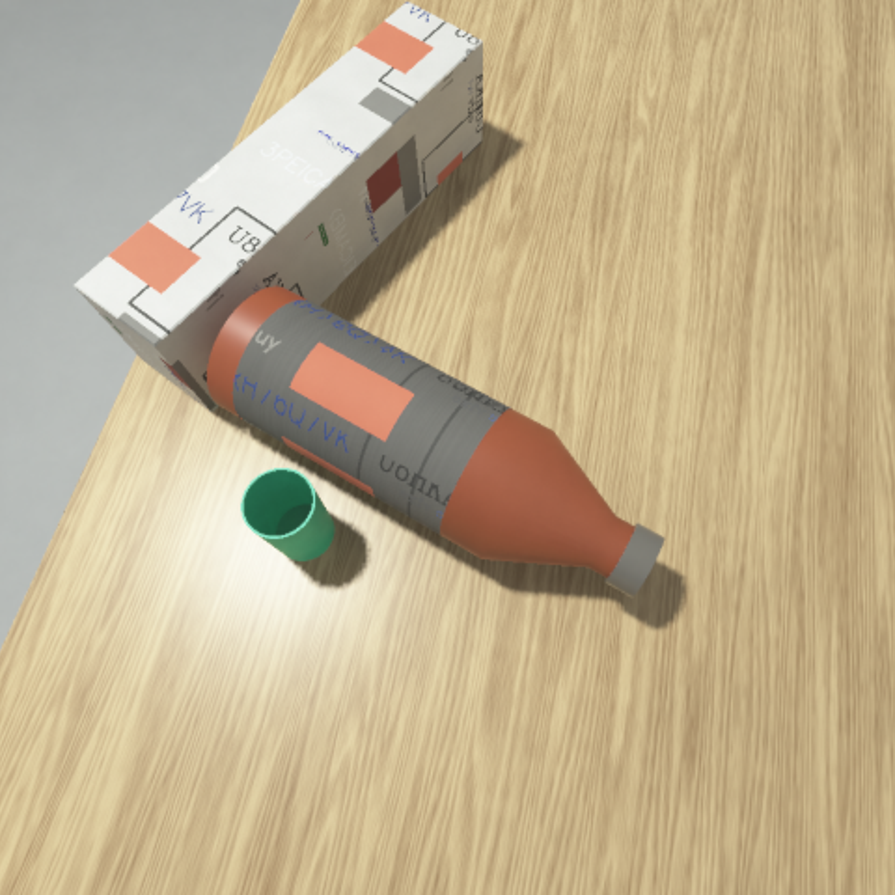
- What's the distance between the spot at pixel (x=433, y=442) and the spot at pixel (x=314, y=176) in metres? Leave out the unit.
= 0.153
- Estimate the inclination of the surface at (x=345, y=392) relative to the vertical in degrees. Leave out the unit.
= 77
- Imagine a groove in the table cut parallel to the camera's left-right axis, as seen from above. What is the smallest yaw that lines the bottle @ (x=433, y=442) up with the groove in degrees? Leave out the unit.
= 32
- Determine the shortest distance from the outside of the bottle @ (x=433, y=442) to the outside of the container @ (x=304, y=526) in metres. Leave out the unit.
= 0.011
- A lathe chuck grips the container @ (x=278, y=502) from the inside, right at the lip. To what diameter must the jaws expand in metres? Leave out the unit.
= 0.030
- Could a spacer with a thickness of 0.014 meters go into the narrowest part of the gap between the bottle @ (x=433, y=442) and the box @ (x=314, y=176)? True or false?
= False
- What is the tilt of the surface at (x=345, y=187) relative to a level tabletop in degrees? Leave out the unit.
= 90
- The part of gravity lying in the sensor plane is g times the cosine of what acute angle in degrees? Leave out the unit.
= 68
